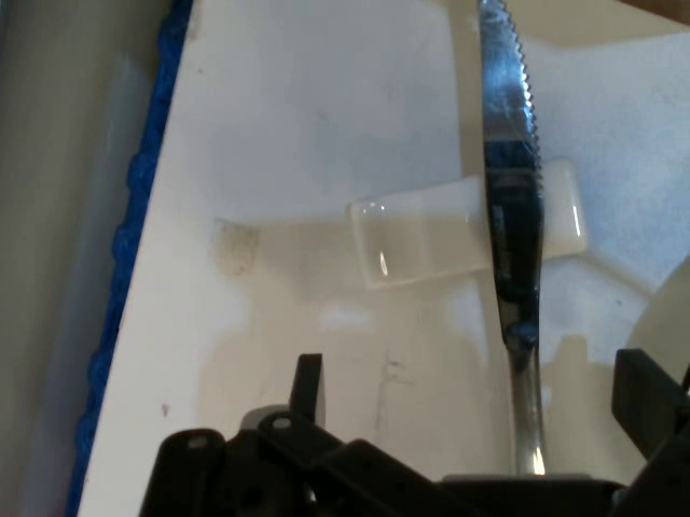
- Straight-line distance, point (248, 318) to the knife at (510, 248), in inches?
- 4.0 in
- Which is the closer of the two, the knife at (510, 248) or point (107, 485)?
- The knife at (510, 248)
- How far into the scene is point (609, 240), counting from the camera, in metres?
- 0.219 m
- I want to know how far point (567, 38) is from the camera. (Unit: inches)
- 8.7 in
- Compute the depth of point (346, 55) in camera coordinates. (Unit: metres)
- 0.236 m
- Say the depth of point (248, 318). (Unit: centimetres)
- 24.6 cm
